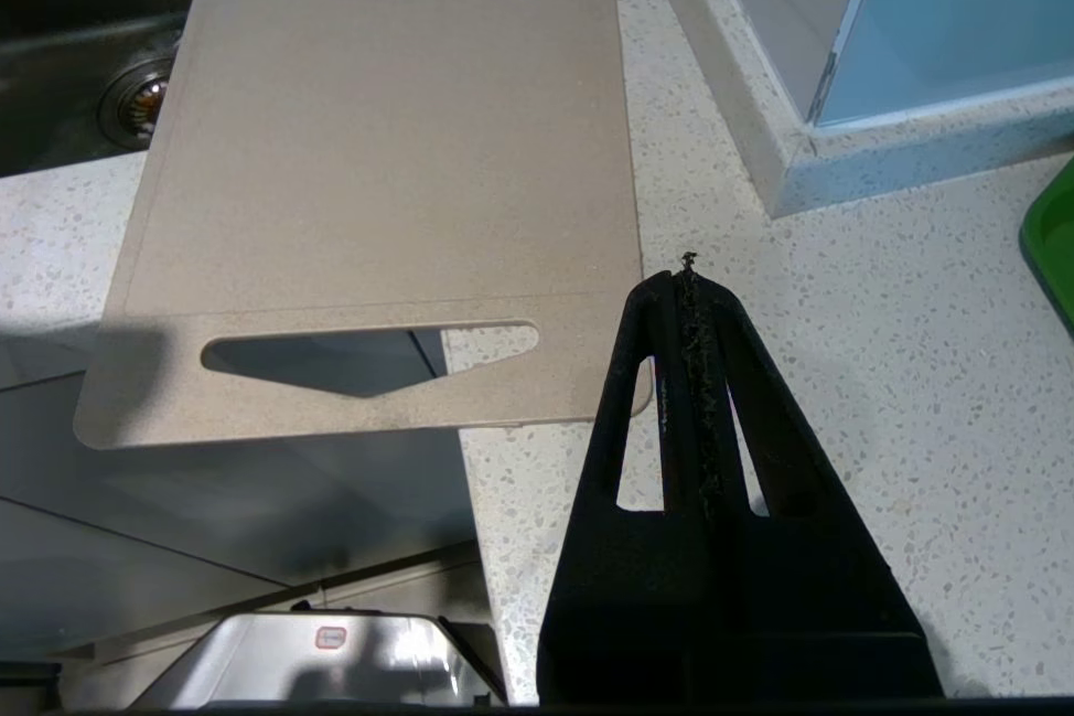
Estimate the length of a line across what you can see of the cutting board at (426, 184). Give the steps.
True size ~ 25.6 cm
Edges: (140, 184), (632, 184)
Apparent size = 632 - 140 = 492 px
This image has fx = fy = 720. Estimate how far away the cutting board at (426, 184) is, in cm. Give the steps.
Depth = focal length * true size / apparent size = 720 * 25.6 / 492 = 37.5 cm
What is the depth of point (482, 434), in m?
0.313
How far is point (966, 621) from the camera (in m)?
0.276
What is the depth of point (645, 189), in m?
0.372
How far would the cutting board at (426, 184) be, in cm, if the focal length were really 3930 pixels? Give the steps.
Depth = focal length * true size / apparent size = 3930 * 25.6 / 492 = 204.5 cm
